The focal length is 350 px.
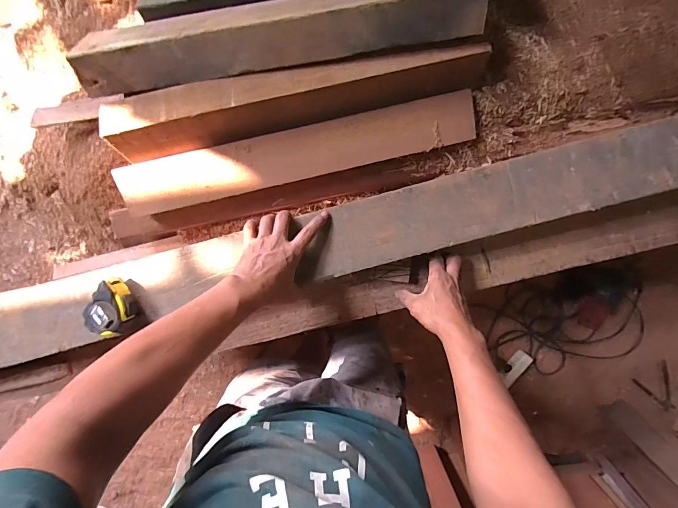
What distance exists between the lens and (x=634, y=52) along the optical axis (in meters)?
0.78

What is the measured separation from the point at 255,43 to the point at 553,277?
4.016 ft

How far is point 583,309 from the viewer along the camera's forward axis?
129.7cm

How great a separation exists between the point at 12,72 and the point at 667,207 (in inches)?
69.78

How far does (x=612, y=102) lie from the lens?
801 mm

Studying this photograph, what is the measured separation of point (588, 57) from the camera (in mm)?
779

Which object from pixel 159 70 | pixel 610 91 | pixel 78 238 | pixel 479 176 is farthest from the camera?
pixel 78 238

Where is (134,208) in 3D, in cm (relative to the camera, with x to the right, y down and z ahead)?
(-43.8, -9.8, 74.9)

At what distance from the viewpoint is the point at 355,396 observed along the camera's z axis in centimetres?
55.6

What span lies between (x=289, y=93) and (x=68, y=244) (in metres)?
1.05

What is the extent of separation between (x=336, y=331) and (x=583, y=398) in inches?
40.00

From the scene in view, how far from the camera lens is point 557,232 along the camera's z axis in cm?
63.7

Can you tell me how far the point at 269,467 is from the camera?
34.4 cm

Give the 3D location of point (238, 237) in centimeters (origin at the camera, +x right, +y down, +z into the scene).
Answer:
(-16.6, -2.7, 57.6)

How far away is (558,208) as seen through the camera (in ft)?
1.82

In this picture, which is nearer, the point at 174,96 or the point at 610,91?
the point at 174,96

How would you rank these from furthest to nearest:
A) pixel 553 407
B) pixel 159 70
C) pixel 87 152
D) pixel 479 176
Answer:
1. pixel 553 407
2. pixel 87 152
3. pixel 159 70
4. pixel 479 176

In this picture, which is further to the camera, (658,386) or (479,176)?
(658,386)

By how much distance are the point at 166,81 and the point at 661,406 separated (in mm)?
2017

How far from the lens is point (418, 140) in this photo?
75.3 cm

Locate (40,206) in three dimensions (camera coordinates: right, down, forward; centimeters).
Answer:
(-101.2, -16.1, 118.8)

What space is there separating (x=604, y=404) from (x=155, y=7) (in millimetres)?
1937

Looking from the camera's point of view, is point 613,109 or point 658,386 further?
point 658,386
